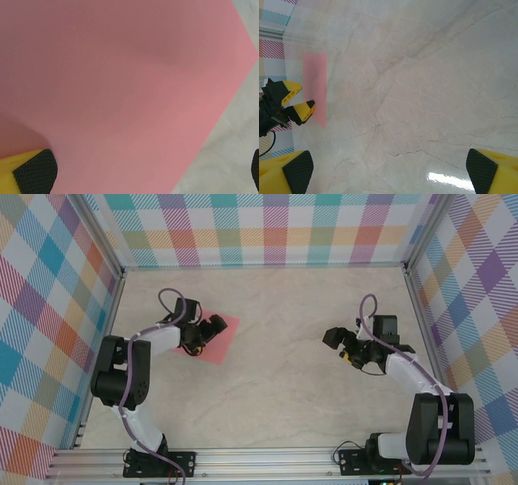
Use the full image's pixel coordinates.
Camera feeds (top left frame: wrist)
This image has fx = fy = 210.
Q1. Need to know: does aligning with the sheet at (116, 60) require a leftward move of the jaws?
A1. Yes.

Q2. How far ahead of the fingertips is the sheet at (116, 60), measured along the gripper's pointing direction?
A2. Around 27 millimetres.

